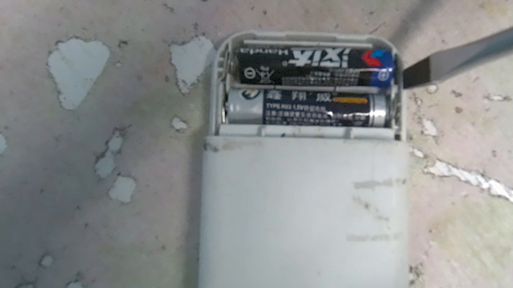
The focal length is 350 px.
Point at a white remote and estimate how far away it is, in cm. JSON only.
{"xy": [300, 241], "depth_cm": 8.6}
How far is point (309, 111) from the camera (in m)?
0.093
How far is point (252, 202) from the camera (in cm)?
8.7
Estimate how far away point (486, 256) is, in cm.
10.2
